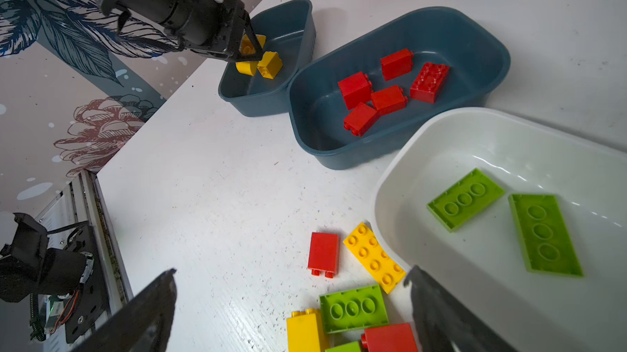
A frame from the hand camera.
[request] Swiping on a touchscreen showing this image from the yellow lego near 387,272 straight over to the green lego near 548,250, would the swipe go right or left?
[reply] Right
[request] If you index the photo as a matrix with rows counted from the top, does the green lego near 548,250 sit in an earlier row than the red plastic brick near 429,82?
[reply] No
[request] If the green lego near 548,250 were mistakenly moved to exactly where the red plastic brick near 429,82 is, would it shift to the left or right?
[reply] Left
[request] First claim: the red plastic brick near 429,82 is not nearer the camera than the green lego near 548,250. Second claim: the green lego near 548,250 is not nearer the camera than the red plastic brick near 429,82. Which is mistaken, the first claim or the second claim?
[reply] The second claim
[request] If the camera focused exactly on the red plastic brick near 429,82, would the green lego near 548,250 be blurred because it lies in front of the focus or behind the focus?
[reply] In front of the focus
